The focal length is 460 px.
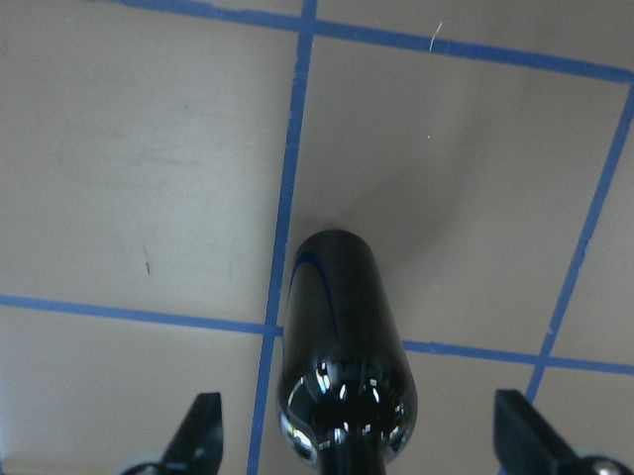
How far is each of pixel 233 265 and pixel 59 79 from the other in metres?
0.182

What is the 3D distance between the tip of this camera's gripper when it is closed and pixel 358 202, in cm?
21.2

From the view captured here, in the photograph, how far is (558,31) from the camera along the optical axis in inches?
12.46

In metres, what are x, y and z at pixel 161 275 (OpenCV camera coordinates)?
(-0.129, 0.032, 0.371)

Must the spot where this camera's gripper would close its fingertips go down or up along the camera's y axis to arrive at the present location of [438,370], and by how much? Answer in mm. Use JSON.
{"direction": "down", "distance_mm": 60}

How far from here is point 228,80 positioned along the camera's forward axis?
1.063ft

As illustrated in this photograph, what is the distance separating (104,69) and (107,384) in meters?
0.264

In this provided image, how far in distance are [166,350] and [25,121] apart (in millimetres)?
209

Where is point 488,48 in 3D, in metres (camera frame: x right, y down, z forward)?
(0.117, -0.131, 0.320)

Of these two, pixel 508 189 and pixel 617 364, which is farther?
pixel 617 364

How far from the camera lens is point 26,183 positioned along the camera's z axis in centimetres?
34.5

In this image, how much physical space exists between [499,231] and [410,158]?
0.309 feet

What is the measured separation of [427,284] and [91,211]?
0.893 ft

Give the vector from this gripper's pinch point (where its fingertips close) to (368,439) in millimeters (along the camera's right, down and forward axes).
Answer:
(8, 30, 39)

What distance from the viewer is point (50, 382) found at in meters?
0.403

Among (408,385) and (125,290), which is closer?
(408,385)

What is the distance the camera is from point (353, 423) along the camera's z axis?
20.4 cm

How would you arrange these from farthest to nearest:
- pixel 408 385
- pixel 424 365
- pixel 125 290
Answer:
pixel 424 365, pixel 125 290, pixel 408 385

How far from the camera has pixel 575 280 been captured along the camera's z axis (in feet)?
1.241

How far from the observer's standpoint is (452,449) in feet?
1.422

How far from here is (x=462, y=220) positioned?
1.181 ft

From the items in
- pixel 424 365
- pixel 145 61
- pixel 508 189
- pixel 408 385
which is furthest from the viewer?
pixel 424 365

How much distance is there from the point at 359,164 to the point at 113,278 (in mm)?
218

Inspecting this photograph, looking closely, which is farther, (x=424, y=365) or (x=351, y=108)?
(x=424, y=365)

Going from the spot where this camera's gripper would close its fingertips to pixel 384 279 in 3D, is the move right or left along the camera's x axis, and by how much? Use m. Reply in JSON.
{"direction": "right", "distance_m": 0.040}

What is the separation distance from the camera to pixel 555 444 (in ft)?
0.372

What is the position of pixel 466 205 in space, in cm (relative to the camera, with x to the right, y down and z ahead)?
(11.2, -2.4, 35.6)
